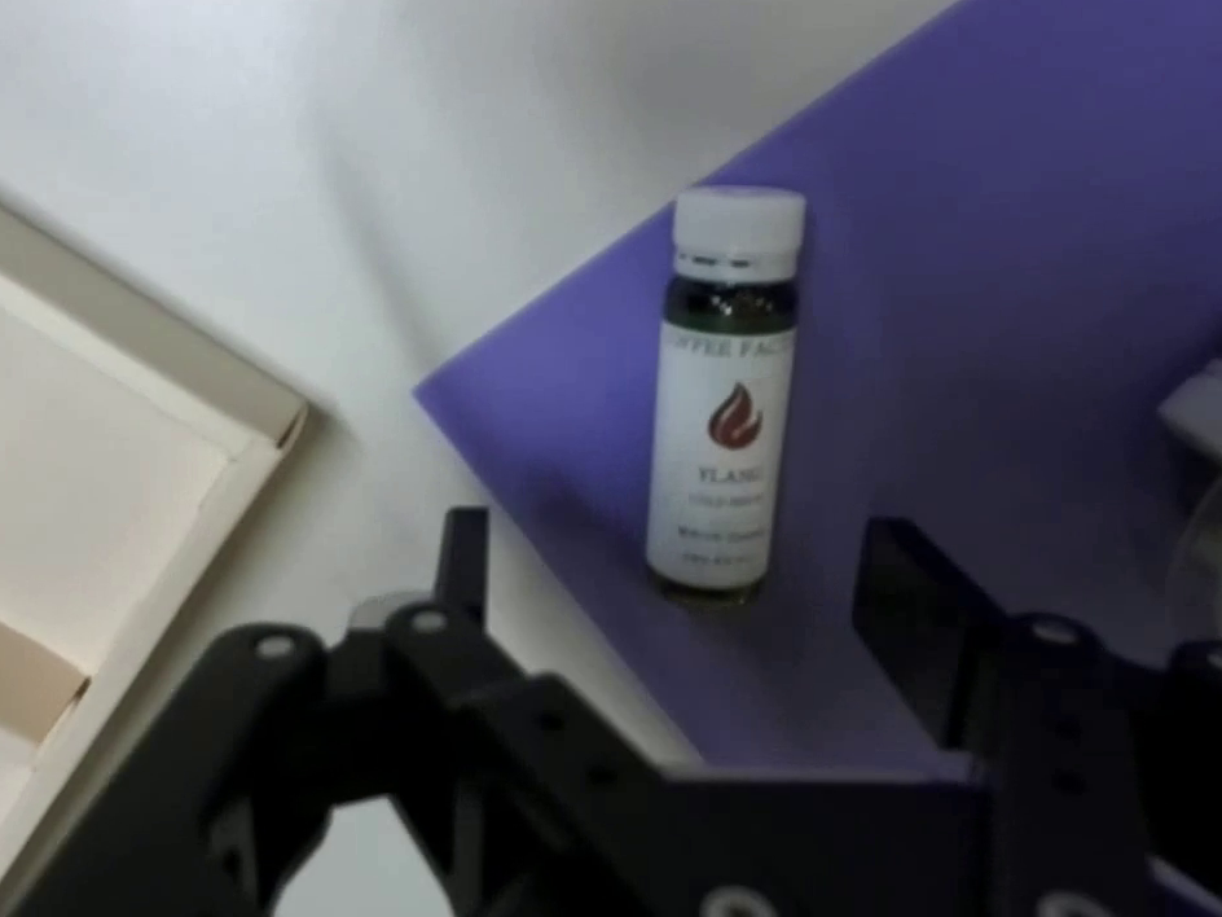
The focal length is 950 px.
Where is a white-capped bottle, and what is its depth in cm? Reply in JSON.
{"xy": [729, 303], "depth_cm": 17.2}
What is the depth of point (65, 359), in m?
0.190
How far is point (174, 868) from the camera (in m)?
0.081
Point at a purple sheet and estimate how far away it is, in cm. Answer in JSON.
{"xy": [1063, 167], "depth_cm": 17.1}
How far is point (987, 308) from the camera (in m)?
0.182
